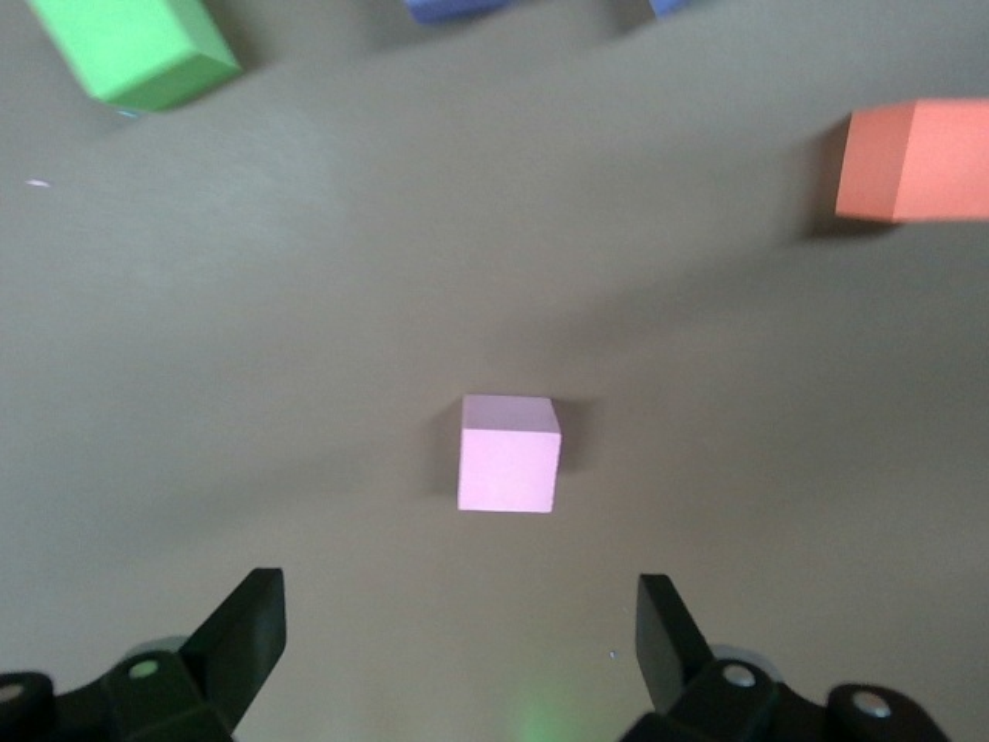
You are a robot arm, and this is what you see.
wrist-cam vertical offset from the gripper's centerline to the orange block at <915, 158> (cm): up 16.9
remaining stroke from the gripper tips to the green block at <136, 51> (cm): 15.6
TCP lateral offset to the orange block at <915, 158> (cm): right 24.1
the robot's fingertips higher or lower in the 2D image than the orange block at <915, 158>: lower
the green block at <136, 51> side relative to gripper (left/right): left
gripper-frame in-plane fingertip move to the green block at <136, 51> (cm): left 17.4 and up 21.5
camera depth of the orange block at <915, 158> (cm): 32.9
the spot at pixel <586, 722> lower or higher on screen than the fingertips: lower
